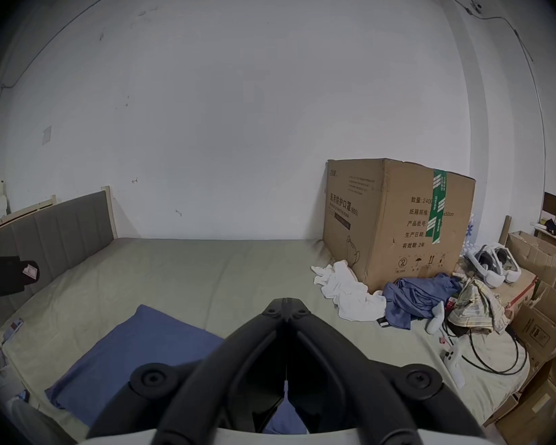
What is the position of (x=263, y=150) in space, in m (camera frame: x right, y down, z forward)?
(-0.087, -0.418, 1.063)

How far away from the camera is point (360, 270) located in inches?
26.21

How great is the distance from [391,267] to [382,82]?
1.196 metres

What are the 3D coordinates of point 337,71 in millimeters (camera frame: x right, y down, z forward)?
(359, -947, 927)

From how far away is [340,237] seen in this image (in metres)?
0.892

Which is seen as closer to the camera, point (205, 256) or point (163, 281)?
point (163, 281)

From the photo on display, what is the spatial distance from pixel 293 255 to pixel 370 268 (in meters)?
0.443

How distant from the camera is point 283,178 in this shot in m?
1.119

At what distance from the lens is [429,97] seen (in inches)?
37.88

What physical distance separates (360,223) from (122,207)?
148.9 centimetres

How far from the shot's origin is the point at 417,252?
0.593 meters

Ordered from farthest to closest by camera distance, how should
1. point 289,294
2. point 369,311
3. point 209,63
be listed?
point 209,63 > point 289,294 > point 369,311

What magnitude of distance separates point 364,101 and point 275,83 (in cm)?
56.8

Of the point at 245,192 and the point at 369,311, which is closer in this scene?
the point at 369,311

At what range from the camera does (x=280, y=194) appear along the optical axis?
1145 mm

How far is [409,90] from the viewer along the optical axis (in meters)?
0.953

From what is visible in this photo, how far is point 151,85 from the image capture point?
0.874 metres

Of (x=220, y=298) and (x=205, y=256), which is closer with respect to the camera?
(x=220, y=298)

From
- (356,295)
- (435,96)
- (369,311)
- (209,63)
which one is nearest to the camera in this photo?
(369,311)

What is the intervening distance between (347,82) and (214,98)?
0.830m

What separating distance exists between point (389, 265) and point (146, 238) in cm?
140.2

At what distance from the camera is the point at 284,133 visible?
1.041 meters

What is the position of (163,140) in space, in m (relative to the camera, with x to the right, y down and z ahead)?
(-0.720, -0.509, 0.999)
